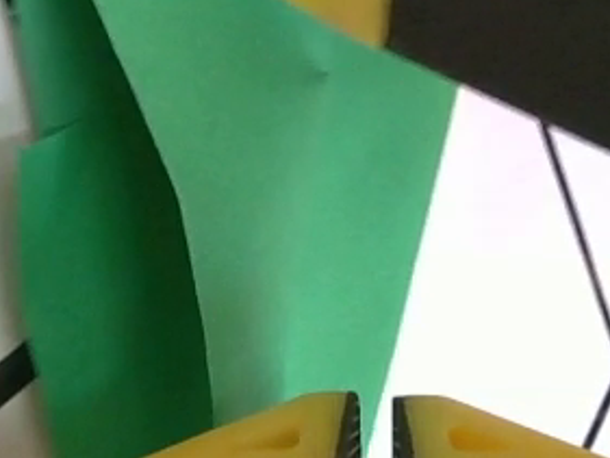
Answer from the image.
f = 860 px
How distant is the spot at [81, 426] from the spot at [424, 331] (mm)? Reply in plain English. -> Estimated: 66 millimetres.
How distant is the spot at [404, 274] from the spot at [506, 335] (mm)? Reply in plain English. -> Estimated: 38 millimetres.
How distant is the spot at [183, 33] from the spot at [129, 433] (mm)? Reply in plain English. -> Estimated: 47 millimetres.
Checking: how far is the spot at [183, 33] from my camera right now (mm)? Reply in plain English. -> Somewhere near 103 millimetres.
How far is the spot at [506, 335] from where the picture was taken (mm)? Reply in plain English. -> Approximately 167 millimetres.
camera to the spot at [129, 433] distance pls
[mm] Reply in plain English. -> Around 103 millimetres.
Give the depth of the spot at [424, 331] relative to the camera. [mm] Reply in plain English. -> 146 millimetres from the camera.
